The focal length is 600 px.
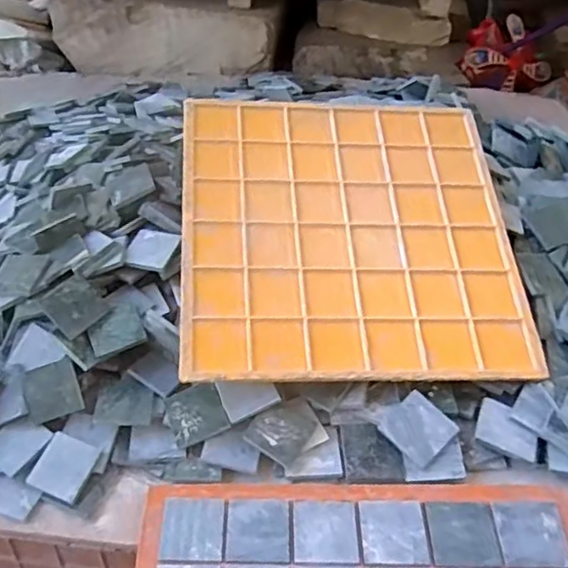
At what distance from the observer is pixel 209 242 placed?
0.573m

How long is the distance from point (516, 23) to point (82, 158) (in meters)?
0.971

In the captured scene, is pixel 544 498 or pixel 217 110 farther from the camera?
pixel 217 110

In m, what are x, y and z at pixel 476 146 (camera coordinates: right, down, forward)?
(0.207, -0.150, 0.663)

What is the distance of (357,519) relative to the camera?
1.574 ft

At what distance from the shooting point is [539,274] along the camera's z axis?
2.014ft

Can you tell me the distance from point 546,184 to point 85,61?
0.929 m

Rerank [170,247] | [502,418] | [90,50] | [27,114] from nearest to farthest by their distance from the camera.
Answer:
[502,418], [170,247], [27,114], [90,50]

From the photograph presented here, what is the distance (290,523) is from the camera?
478 mm

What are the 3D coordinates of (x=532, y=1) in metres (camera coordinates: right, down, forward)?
(0.687, -0.787, 1.703)

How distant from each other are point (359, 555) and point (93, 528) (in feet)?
0.709

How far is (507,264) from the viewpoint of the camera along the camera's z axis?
1.967 ft

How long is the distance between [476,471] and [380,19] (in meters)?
0.953

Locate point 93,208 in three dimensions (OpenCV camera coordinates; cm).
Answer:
(-20.2, -8.1, 62.0)

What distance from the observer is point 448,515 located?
48.3 centimetres

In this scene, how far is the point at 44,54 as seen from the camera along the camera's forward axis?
132.3 centimetres

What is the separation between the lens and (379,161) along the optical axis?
63.9 cm

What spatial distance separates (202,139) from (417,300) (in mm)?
275

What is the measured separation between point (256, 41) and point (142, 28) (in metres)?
0.230

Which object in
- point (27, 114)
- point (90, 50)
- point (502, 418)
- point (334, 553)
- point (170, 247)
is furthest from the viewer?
point (90, 50)

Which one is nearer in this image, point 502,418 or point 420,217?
point 502,418

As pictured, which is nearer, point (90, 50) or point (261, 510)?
point (261, 510)

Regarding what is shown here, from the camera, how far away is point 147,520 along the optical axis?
483 millimetres
